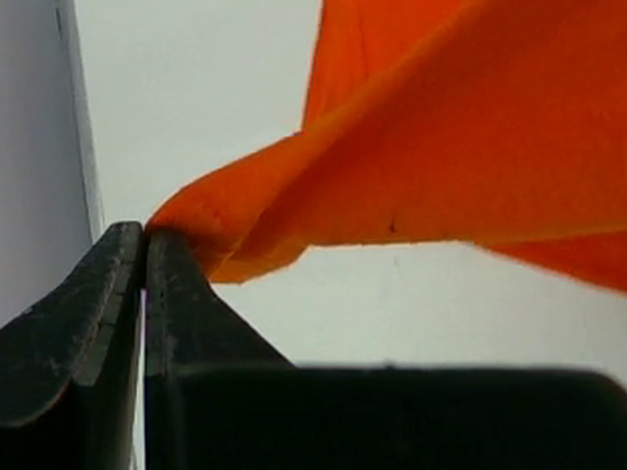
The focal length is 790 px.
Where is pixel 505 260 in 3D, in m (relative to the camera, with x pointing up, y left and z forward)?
(-0.010, -0.086, 0.381)

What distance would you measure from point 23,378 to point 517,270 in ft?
1.070

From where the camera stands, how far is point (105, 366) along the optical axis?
81mm

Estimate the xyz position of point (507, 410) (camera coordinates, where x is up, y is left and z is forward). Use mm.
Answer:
(-7, -8, 37)

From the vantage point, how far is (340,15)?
1.345 ft

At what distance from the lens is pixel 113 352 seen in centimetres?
8.7

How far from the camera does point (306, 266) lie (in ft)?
1.418

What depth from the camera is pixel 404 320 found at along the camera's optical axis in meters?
0.408

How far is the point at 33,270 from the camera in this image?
20.67 inches

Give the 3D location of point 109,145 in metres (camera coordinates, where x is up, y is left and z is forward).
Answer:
(0.058, 0.132, 0.496)

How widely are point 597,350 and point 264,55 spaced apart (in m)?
0.219

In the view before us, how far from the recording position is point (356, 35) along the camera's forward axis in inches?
16.00

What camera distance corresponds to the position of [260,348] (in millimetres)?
90

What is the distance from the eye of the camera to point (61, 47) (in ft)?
1.827
